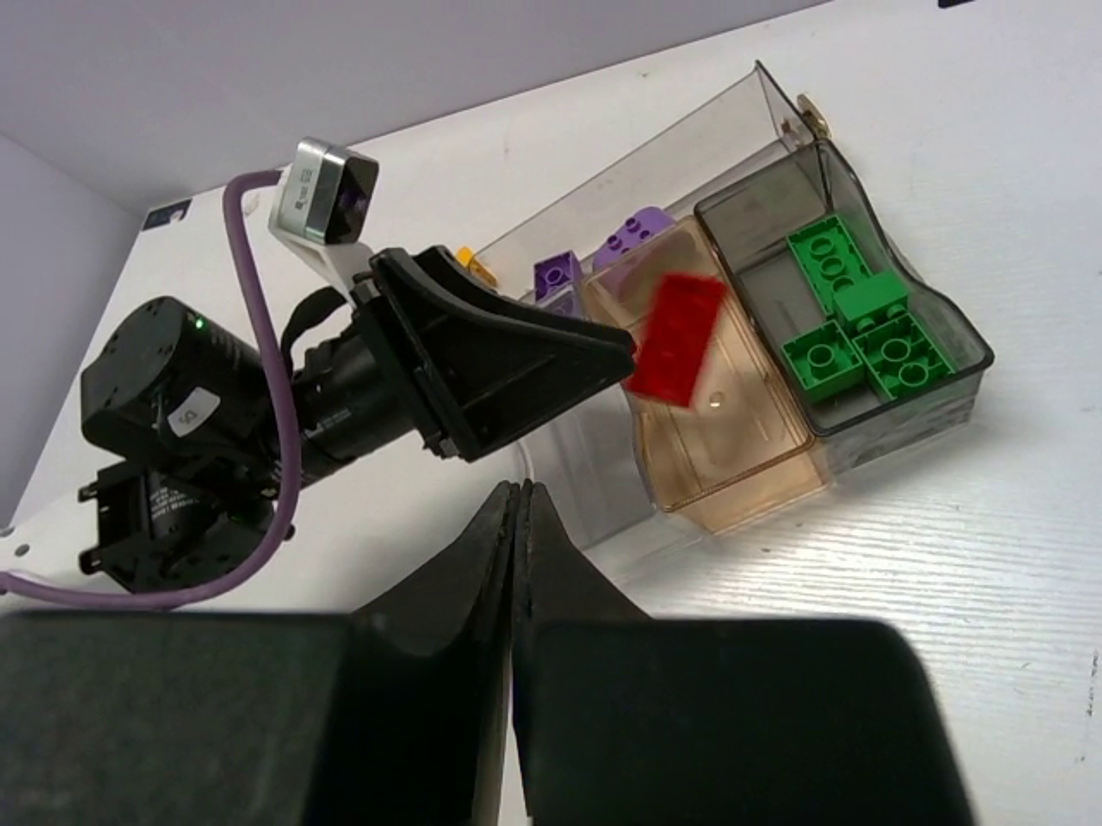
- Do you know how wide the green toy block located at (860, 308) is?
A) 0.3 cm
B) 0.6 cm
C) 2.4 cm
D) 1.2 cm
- C) 2.4 cm
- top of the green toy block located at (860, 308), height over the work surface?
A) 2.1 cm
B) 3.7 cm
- B) 3.7 cm
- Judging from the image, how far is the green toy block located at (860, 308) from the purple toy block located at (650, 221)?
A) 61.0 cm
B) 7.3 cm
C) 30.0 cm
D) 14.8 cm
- D) 14.8 cm
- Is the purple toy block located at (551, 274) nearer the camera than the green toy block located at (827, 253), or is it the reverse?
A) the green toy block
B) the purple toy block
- A) the green toy block
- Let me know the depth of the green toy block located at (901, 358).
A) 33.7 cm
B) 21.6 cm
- A) 33.7 cm
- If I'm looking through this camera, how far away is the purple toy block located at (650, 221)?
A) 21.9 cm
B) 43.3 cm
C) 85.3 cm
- B) 43.3 cm
